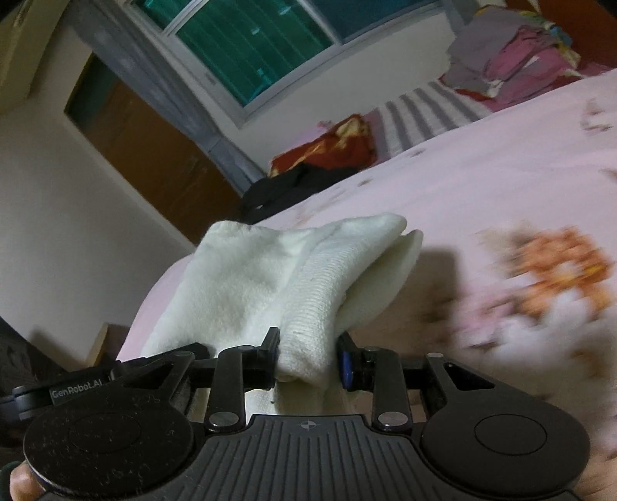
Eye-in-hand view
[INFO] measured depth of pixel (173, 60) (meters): 1.5
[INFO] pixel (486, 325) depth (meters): 0.2
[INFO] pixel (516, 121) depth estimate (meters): 0.3
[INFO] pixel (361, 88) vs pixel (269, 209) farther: pixel (361, 88)
